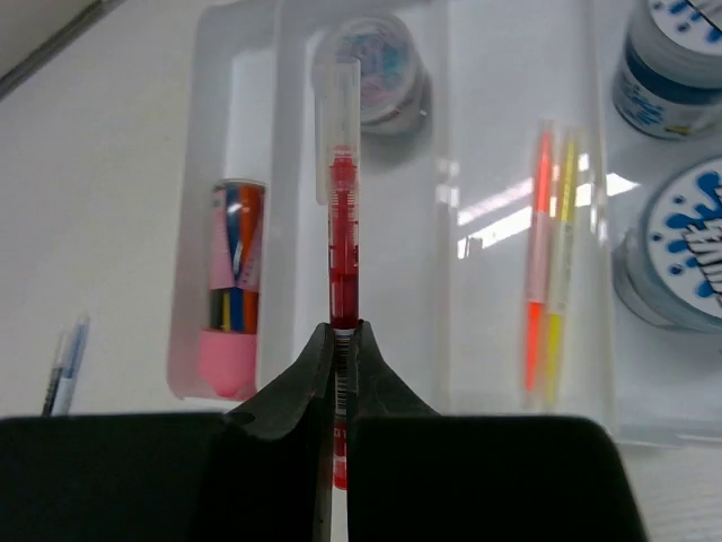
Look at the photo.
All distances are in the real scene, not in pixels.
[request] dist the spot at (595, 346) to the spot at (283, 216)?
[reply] roughly 19 cm
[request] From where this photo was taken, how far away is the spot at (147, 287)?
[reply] roughly 35 cm
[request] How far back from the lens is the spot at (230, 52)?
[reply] roughly 33 cm
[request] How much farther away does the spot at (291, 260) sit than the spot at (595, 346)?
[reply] roughly 7 cm
